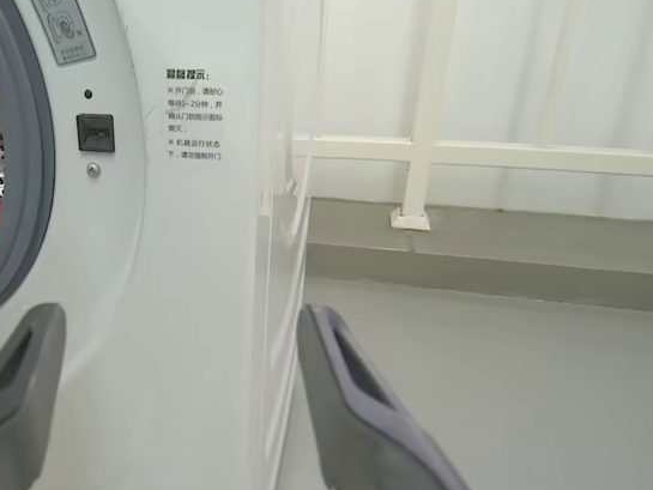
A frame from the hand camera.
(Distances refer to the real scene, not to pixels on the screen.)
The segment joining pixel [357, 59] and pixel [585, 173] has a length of 19.3 inches.
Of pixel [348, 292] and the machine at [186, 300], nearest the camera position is the machine at [186, 300].
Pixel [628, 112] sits 45.9 inches from the camera.
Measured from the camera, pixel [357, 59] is 43.7 inches away.
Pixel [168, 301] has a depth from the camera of 13.1 inches.
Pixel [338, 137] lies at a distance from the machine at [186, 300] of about 32.6 inches.
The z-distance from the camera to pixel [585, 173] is 50.0 inches.
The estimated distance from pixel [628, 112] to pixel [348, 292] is 22.5 inches.
